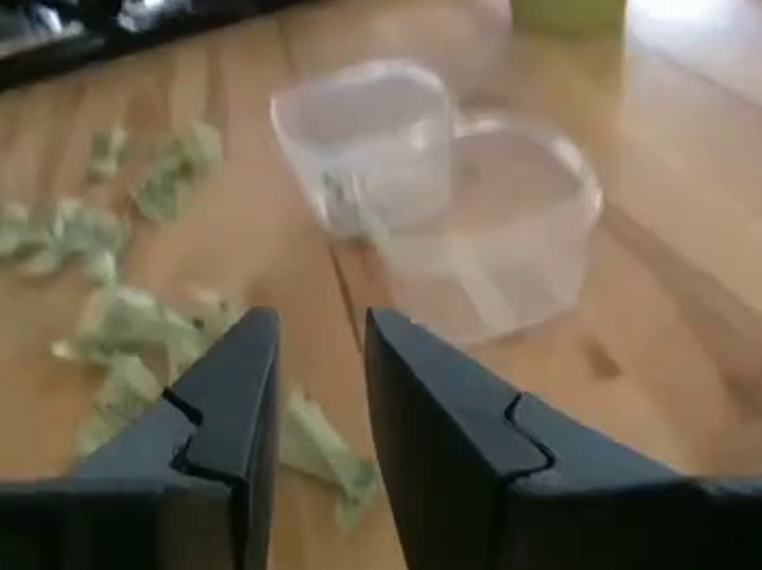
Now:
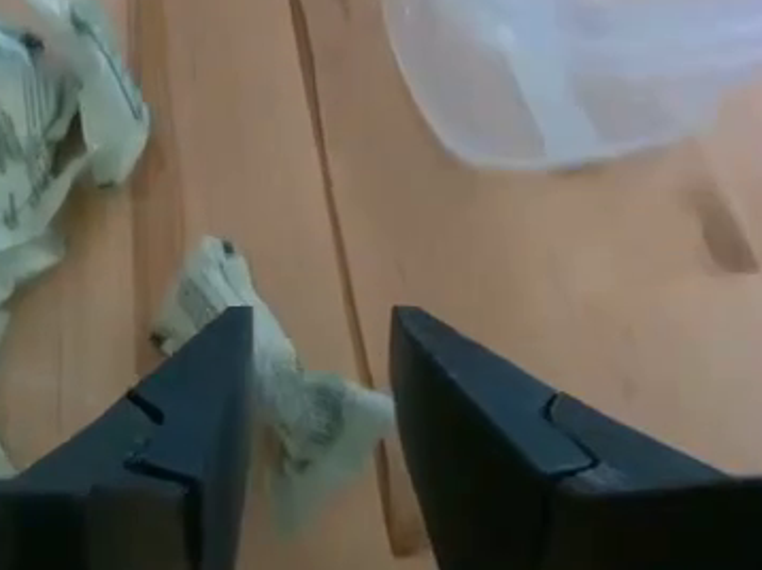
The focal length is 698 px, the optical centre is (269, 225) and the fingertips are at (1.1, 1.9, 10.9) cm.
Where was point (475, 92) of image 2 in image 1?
[442, 304]
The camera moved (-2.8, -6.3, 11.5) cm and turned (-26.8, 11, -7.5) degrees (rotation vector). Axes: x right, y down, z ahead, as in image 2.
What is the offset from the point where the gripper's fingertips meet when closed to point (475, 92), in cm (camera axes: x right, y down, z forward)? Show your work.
In image 1: (442, 304)
Lens distortion: small
Without the rotation = (442, 304) rotated by (26.8, -11, 7.5) degrees = (318, -17)
Disparity in x = 318 - 475 = -157 px
Pixels from centre = 318 - 269 = 49 px
Depth = (focal length * move right - pixels from centre * move ahead) / disparity = (698 * (-2.8) - 49 * 11.5) / (-157) = (-1954.4 - 563.5) / (-157) = -2517.9 / (-157) = 16.0 cm
Right of the camera = (x - centre x) * depth / focal length = (475 - 269) * 16.0 / 698 = 4.7 cm
Down from the camera = (y - centre y) * depth / focal length = (92 - 225) * 16.0 / 698 = -3.0 cm
Offset = (right, down, depth) - fingertips = (4.7, -3.0, 16.0) - (1.1, 1.9, 10.9) = (3.6, -4.9, 5.1) cm
Between the fingers? no
